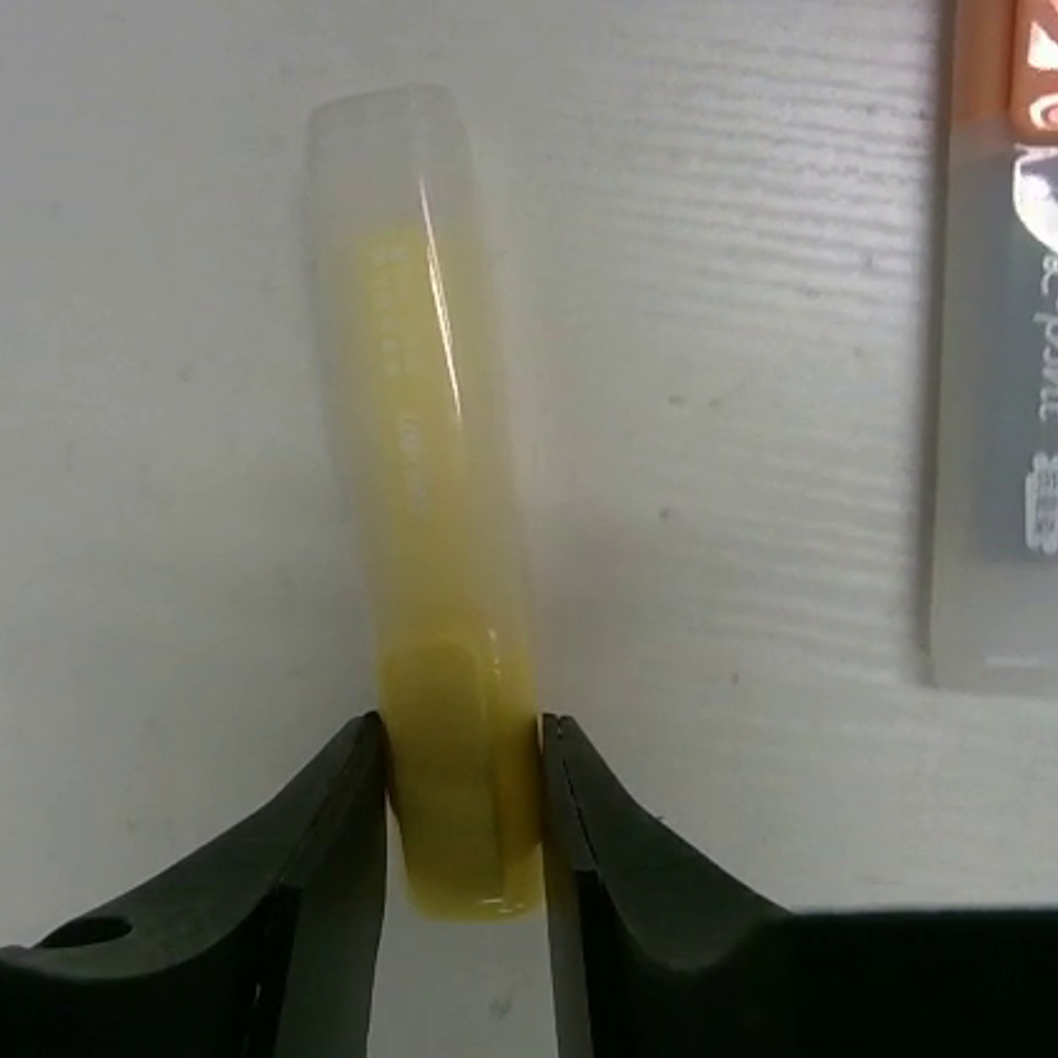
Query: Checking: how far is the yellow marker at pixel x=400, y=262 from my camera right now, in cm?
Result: The camera is 14.2 cm from the yellow marker at pixel x=400, y=262.
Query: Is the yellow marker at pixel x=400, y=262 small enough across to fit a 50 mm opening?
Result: Yes
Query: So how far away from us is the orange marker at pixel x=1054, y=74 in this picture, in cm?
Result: 12.1 cm from the camera.
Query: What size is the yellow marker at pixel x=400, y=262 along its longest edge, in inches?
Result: Roughly 4.9 in.
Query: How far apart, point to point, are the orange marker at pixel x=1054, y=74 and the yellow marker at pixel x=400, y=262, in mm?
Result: They're about 87 mm apart.
